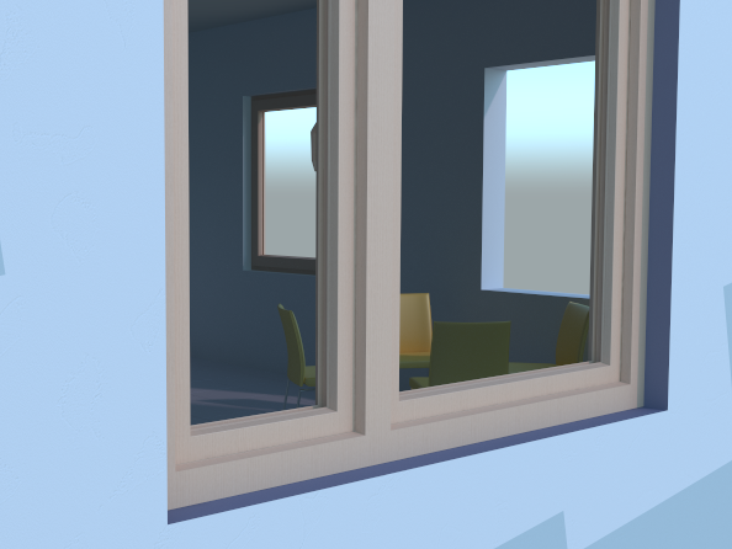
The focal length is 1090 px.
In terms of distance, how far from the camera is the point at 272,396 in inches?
267

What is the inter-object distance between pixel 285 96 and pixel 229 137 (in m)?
0.61

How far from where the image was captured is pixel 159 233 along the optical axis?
167cm

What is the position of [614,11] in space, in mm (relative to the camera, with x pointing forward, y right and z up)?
(2667, 591, 628)

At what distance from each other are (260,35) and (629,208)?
17.7 feet

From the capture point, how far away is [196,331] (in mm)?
8409

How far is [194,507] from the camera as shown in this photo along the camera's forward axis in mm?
1810

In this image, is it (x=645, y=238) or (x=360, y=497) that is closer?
(x=360, y=497)

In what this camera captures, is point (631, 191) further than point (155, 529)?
Yes

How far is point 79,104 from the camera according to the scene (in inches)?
61.6

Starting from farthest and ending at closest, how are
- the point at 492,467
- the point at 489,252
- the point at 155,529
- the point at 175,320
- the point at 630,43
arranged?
the point at 489,252, the point at 630,43, the point at 492,467, the point at 175,320, the point at 155,529

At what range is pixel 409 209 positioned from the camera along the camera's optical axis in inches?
265

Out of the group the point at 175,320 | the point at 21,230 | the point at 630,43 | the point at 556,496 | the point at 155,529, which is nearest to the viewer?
the point at 21,230

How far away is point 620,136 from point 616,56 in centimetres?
19

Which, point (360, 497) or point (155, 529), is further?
point (360, 497)

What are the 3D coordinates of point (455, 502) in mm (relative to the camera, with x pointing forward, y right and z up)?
(2200, 178, -458)

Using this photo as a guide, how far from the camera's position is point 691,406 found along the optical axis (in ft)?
9.25

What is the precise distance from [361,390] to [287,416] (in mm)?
169

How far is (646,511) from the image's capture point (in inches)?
106

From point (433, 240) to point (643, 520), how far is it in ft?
13.2

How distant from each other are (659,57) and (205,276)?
19.5 ft

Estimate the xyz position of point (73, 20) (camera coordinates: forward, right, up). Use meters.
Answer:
(1.55, -0.42, 0.37)

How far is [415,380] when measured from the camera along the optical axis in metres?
5.16
